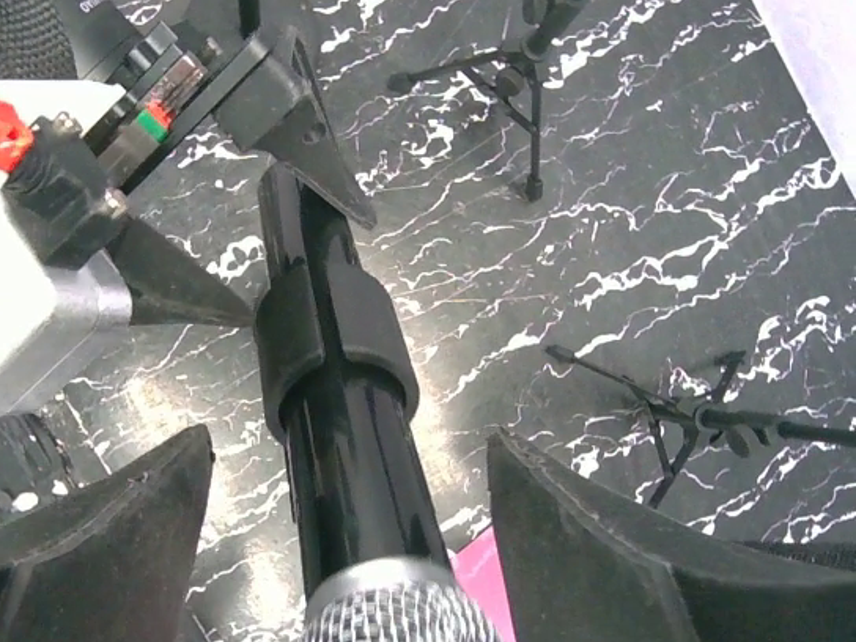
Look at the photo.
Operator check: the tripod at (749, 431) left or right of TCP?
My answer: right.
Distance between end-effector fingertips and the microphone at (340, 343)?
4.2 centimeters from the fingertips.
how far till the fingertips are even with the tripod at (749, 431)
13.6 centimeters more.
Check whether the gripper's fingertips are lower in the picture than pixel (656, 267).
Yes.
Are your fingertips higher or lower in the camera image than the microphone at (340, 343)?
In the camera image, the fingertips appear lower than the microphone at (340, 343).
